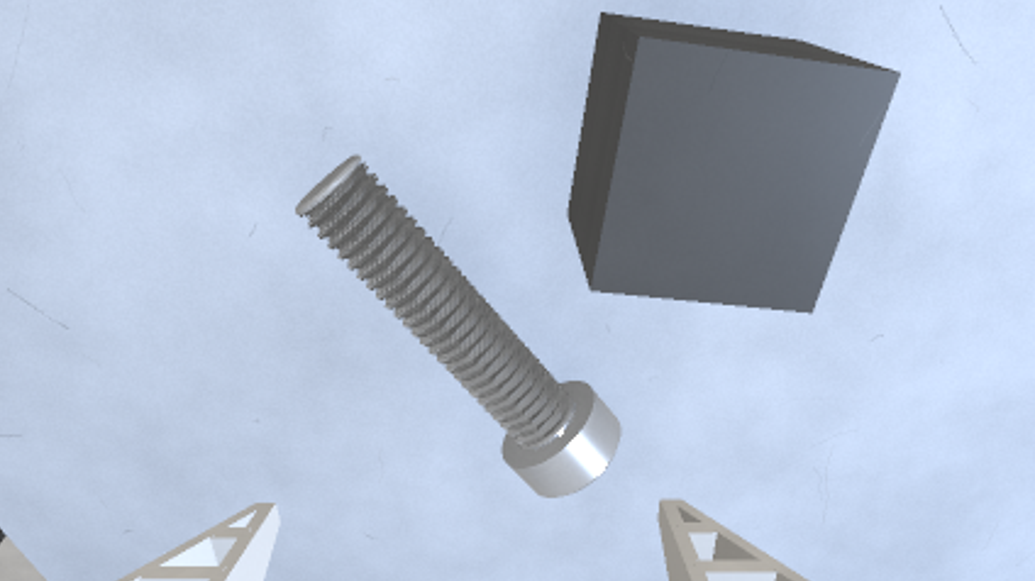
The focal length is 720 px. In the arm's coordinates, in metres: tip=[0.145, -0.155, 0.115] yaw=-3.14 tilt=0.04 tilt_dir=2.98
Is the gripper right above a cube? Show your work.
Cube: at (718, 162)
Going straight down, the gripper lands at: (472, 367)
Offset right in the picture ≈ 0.048 m
Offset up in the picture ≈ 0.056 m
Picture right, in the arm's axes = (cos(yaw), sin(yaw)) = (cos(-3.14), sin(-3.14)) = (-1.000, -0.002)
Picture up, in the arm's axes = (-sin(yaw), cos(yaw)) = (0.002, -1.000)
Move = offset right × picture right + offset up × picture up = 0.048 × (-1.000, -0.002) + 0.056 × (0.002, -1.000) = (-0.048, -0.056) m
New position = tip + move = (0.145, -0.155) + (-0.048, -0.056) = (0.097, -0.211) m
Distance to move = √((-0.048)² + (-0.056)²) = 0.074 m
Lined up (within 0.02 m)? 0.074 ≥ 0.02, so no
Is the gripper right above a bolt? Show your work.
Bolt: at (465, 333)
Going straight down, the gripper lands at: (472, 367)
Offset right in the picture ≈ -0.001 m
Offset up in the picture ≈ 0.011 m
Picture right, in the arm's axes = (cos(yaw), sin(yaw)) = (cos(-3.14), sin(-3.14)) = (-1.000, -0.002)
Picture up, in the arm's axes = (-sin(yaw), cos(yaw)) = (0.002, -1.000)
Move = offset right × picture right + offset up × picture up = -0.001 × (-1.000, -0.002) + 0.011 × (0.002, -1.000) = (0.001, -0.011) m
New position = tip + move = (0.145, -0.155) + (0.001, -0.011) = (0.146, -0.166) m
Distance to move = √(0.001² + (-0.011)²) = 0.011 m
Lined up (within 0.02 m)? 0.011 < 0.02, so yes
